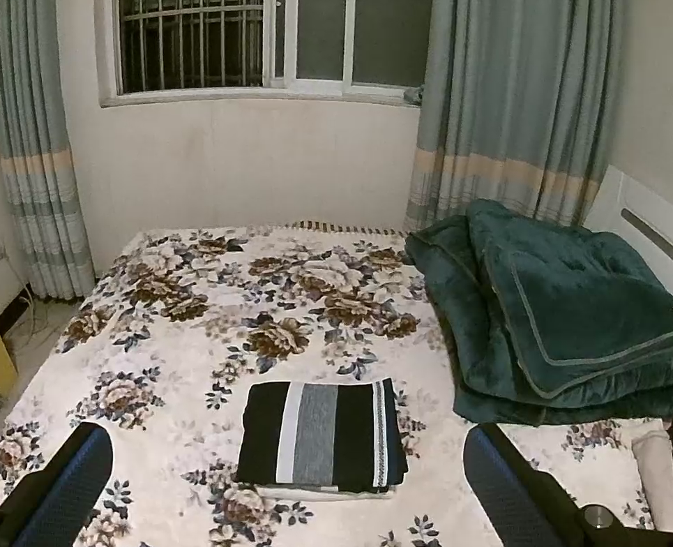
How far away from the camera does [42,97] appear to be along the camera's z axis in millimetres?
1376

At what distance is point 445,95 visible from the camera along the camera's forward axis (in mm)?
1504

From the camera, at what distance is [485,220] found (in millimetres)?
1237

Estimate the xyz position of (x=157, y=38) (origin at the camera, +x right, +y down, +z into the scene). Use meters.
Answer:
(-0.778, -1.083, 1.607)

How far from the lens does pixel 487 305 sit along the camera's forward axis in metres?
0.988

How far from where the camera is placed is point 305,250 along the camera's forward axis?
1465mm

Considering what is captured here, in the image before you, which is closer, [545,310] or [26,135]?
[545,310]

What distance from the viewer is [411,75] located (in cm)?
164.9

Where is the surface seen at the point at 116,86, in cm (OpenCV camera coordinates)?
(-95.0, -85.5, 159.2)

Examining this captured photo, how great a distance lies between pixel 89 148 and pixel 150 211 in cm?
42.9

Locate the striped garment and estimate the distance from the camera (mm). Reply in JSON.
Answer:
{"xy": [322, 446], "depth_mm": 735}

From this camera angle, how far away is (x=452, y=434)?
0.860 m

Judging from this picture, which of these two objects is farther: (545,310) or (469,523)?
(545,310)

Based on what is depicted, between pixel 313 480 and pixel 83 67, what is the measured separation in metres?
1.815

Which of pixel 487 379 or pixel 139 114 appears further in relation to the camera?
pixel 139 114

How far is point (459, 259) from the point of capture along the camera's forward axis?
46.72 inches

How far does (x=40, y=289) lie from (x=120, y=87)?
1.129 m

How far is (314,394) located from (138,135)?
1.430 m
